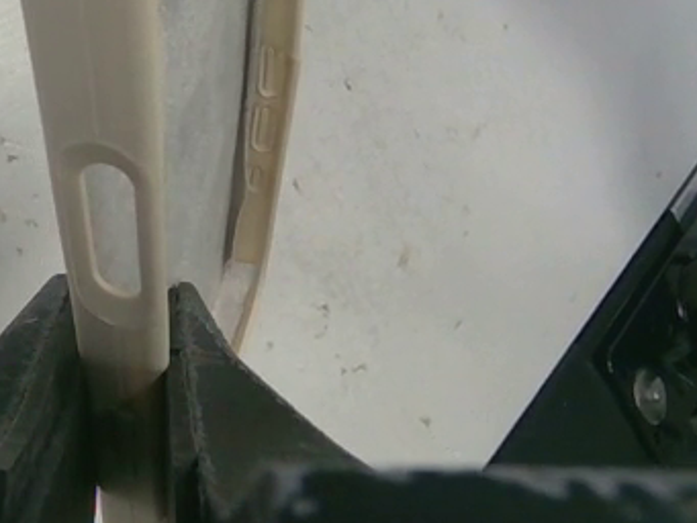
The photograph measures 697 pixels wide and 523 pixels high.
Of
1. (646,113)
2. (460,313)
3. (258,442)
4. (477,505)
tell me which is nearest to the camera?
(477,505)

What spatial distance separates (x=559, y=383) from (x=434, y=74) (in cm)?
16.3

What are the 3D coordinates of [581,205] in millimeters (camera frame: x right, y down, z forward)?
(123, -32, 518)

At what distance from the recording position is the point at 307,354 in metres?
0.356

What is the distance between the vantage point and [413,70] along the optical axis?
1.428 ft

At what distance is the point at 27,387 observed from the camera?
0.091 m

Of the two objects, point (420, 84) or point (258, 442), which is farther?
point (420, 84)

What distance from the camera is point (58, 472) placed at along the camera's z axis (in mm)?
92

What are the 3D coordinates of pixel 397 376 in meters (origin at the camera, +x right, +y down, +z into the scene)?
(0.019, 0.048, 0.391)

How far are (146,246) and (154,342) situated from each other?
0.75 inches

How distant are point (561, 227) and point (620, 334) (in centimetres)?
6.4

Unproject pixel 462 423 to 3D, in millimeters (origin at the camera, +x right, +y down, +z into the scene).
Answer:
(48, 71, 415)

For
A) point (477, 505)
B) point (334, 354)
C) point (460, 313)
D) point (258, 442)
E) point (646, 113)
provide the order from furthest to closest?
point (646, 113) → point (460, 313) → point (334, 354) → point (258, 442) → point (477, 505)

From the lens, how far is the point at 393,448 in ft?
1.249

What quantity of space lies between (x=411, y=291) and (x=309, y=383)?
2.99 inches

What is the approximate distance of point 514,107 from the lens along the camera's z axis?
0.490m

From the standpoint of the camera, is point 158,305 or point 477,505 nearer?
point 477,505

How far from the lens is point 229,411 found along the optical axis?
0.089m

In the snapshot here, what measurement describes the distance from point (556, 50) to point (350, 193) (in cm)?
20.5

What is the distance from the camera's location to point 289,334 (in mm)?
351

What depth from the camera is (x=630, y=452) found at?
1.645ft

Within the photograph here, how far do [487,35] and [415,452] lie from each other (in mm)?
224

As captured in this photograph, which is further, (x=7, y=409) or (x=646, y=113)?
(x=646, y=113)
